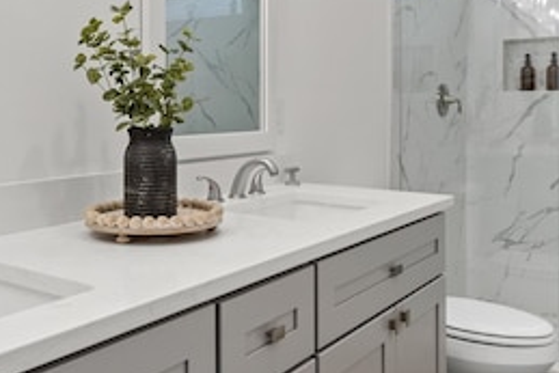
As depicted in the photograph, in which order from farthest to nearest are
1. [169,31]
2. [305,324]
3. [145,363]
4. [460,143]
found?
[460,143], [169,31], [305,324], [145,363]

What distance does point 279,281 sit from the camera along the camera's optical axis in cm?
125

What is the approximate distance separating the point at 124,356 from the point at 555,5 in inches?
119

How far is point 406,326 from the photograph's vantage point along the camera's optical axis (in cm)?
178

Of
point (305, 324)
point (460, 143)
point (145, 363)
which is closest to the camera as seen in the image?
point (145, 363)

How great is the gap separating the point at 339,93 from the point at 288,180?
1.70ft

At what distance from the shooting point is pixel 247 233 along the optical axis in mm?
1435

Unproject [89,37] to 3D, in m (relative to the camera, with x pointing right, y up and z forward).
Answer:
(-0.41, 0.32, 1.37)

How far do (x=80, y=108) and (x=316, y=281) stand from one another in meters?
0.64

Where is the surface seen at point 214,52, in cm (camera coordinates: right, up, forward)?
(-19, 39, 189)

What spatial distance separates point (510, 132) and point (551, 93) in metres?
0.28

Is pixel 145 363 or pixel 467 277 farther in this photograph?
pixel 467 277

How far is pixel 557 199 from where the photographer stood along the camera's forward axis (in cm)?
339

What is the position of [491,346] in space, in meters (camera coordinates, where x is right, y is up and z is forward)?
(0.69, -0.51, 2.39)

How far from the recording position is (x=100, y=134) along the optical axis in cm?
154

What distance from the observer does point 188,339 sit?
1027 mm

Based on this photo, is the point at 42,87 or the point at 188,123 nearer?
the point at 42,87

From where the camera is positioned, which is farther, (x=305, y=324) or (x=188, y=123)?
(x=188, y=123)

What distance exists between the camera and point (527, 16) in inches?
132

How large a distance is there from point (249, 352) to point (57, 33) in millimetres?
787

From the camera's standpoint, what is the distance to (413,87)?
309cm

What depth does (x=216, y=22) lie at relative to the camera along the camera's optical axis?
74.1 inches

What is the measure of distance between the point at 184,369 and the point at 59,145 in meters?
0.65
